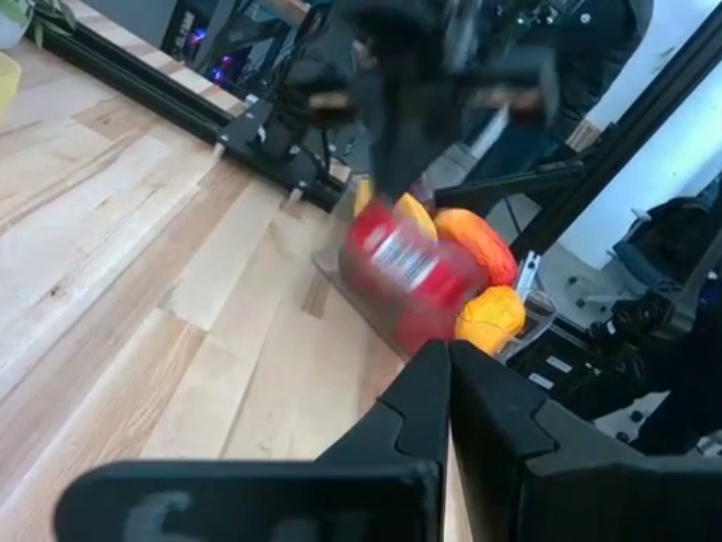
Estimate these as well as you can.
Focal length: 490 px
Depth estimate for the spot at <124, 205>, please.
46.4 cm

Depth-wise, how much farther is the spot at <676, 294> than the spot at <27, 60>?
12.2 cm

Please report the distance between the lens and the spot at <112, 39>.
69.6 cm

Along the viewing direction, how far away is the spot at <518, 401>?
7.2 cm

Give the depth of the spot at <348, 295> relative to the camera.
53.9 cm

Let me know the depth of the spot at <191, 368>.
36.9 cm

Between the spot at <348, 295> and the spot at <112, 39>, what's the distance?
49.6 cm

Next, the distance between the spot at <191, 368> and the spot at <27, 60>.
42.3 cm

